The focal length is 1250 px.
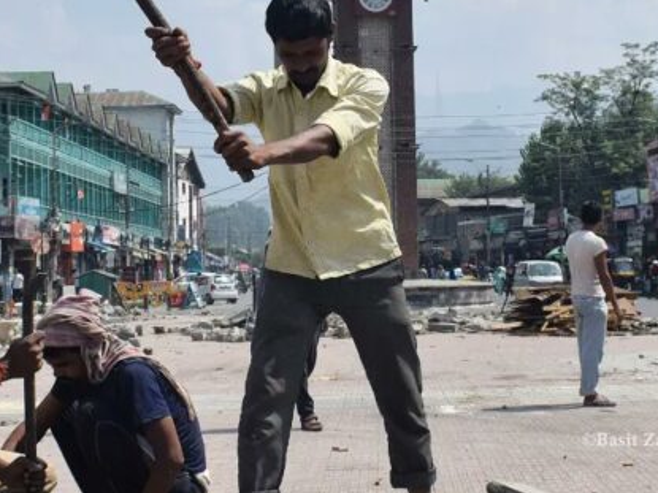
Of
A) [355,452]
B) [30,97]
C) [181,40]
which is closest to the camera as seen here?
[181,40]

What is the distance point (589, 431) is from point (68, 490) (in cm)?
403

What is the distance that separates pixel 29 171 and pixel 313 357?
55.5 m

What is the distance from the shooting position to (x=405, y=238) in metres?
44.1

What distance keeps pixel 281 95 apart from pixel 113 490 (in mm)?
1676

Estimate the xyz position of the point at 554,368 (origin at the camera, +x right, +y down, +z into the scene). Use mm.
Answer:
(2942, 1595, 16193)

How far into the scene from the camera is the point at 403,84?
4393cm

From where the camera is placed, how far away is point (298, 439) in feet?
30.1

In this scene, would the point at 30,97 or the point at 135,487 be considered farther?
the point at 30,97

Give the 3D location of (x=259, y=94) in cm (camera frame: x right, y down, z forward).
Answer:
(-25, -54, 448)

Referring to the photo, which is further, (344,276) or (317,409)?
(317,409)

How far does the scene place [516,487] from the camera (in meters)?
5.20

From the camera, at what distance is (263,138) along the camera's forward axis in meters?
4.52

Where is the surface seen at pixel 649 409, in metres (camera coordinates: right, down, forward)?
(2.77, 1.41, 10.70)

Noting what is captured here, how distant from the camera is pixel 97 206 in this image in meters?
78.2

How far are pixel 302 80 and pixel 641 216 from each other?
65409mm

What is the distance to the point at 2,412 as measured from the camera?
12052 mm

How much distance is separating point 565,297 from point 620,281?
21489 mm

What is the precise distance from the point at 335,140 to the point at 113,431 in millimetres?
1513

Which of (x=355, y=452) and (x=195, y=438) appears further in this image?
(x=355, y=452)

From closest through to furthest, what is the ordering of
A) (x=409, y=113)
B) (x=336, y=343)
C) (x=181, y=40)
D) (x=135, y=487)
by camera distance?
(x=181, y=40), (x=135, y=487), (x=336, y=343), (x=409, y=113)

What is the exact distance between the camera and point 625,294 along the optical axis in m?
25.0

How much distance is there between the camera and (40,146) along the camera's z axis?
64352 millimetres
